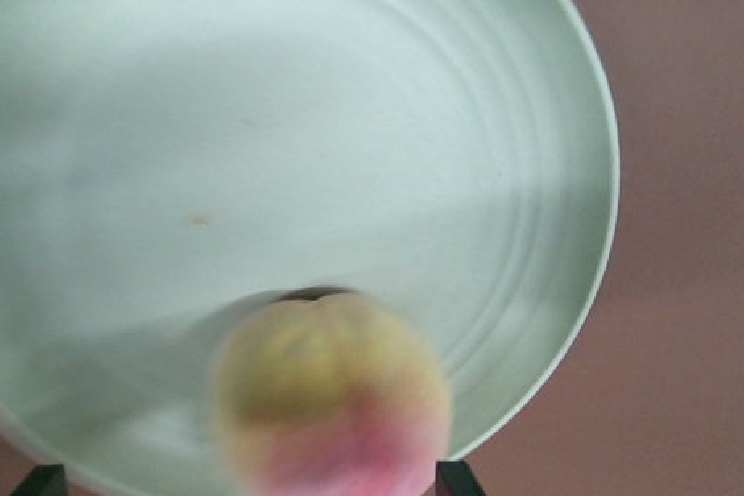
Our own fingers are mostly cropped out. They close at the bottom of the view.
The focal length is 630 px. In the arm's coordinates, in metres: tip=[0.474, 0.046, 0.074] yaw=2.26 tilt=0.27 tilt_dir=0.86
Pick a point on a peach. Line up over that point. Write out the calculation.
Peach: pixel (329, 414)
Where the gripper would land: (252, 411)
Gap right in the picture ≈ 0.023 m
Gap up in the picture ≈ 0.002 m
Picture right, in the arm's axes = (cos(yaw), sin(yaw)) = (cos(2.26), sin(2.26)) = (-0.636, 0.772)
Picture up, in the arm's axes = (-sin(yaw), cos(yaw)) = (-0.772, -0.636)
Move = gap right * picture right + gap up * picture up = 0.023 * (-0.636, 0.772) + 0.002 * (-0.772, -0.636) = (-0.016, 0.016) m
Target = tip + move = (0.474, 0.046) + (-0.016, 0.016) = (0.458, 0.062) m
Distance to move = sqrt((-0.016)^2 + 0.016^2) = 0.023 m
Lined up before the move (within 0.02 m)? 0.023 >= 0.02, so no
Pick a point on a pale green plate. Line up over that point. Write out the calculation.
Pale green plate: pixel (177, 102)
Where the gripper would land: (252, 411)
Gap right in the picture ≈ -0.020 m
Gap up in the picture ≈ 0.086 m
Picture right, in the arm's axes = (cos(yaw), sin(yaw)) = (cos(2.26), sin(2.26)) = (-0.636, 0.772)
Picture up, in the arm's axes = (-sin(yaw), cos(yaw)) = (-0.772, -0.636)
Move = gap right * picture right + gap up * picture up = -0.020 * (-0.636, 0.772) + 0.086 * (-0.772, -0.636) = (-0.054, -0.070) m
Target = tip + move = (0.474, 0.046) + (-0.054, -0.070) = (0.420, -0.024) m
Distance to move = sqrt((-0.054)^2 + (-0.070)^2) = 0.088 m
Lined up before the move (within 0.02 m)? 0.088 >= 0.02, so no
